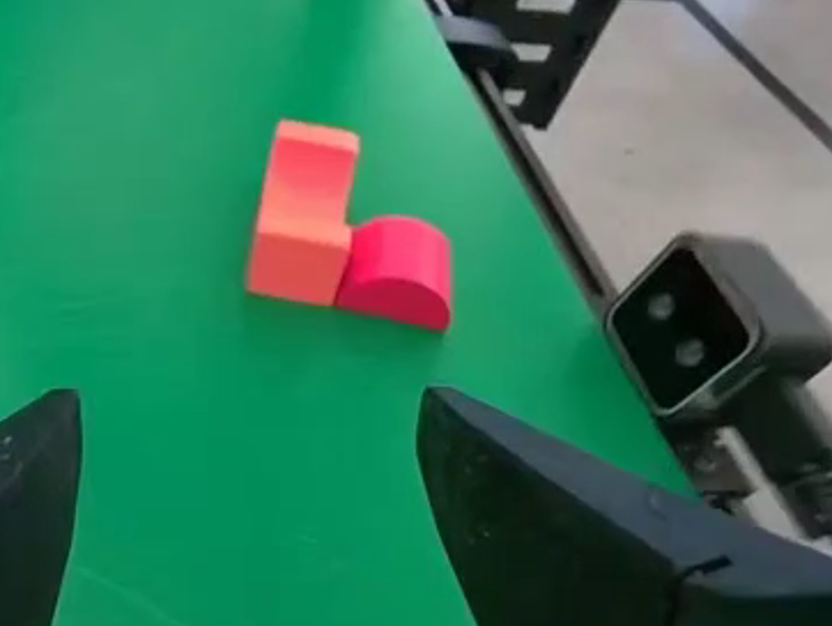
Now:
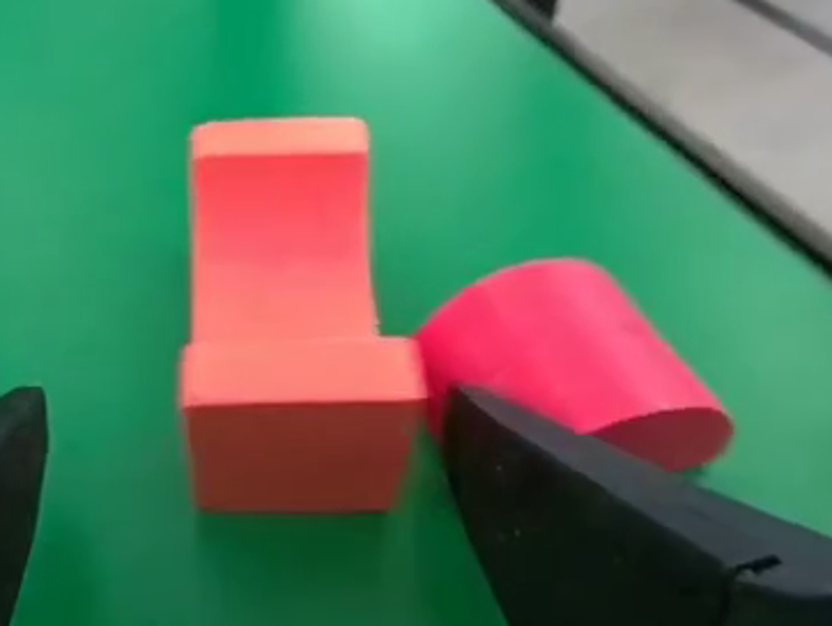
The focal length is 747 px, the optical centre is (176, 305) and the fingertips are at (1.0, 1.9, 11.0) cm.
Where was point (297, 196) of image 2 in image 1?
[312, 168]
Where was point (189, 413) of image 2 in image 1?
[258, 234]
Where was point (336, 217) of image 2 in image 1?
[327, 180]
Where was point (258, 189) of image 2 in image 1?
[296, 162]
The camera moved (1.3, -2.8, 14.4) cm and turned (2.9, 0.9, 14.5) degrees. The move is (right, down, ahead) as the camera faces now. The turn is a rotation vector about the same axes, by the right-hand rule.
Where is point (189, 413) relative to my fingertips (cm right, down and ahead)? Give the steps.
Same point in image 1: (258, 234)
Lens distortion: small
Corrected for the turn = (258, 234) rotated by (-2.9, -0.9, -14.5) degrees = (230, 255)
Disparity in y = 255 - 413 = -158 px
Pixels from centre = 255 - 305 = -50 px
Depth = (focal length × move down - pixels from centre × move ahead) / disparity = (747 × (-2.8) - (-50) × 14.4) / (-158) = (-2091.6 - (-720)) / (-158) = -1371.6 / (-158) = 8.7 cm
Right of the camera = (x - centre x) × depth / focal length = (189 - 176) × 8.7 / 747 = 0.2 cm
Down from the camera = (y - centre y) × depth / focal length = (413 - 305) × 8.7 / 747 = 1.3 cm
From the fingertips = (right, down, depth) - fingertips = (0.2, 1.3, 8.7) - (1.0, 1.9, 11.0) = (-0.8, -0.6, -2.3) cm
Would closing now pinch that exact spot? maybe
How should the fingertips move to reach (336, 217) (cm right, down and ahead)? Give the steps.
Same point in image 1: (327, 180)
Lens distortion: small
Corrected for the turn = (327, 180) rotated by (-2.9, -0.9, -14.5) degrees = (283, 187)
Disparity in x = 283 - 336 = -53 px
Pixels from centre = 283 - 176 = 107 px
Depth = (focal length × move right - pixels from centre × move ahead) / disparity = (747 × 1.3 - 107 × 14.4) / (-53) = (971.1 - 1540.8) / (-53) = -569.7 / (-53) = 10.7 cm
Right of the camera = (x - centre x) × depth / focal length = (336 - 176) × 10.7 / 747 = 2.3 cm
Down from the camera = (y - centre y) × depth / focal length = (217 - 305) × 10.7 / 747 = -1.3 cm
From the fingertips = (right, down, depth) - fingertips = (2.3, -1.3, 10.7) - (1.0, 1.9, 11.0) = (1.3, -3.2, -0.3) cm
Would closing now pinch that exact spot? no
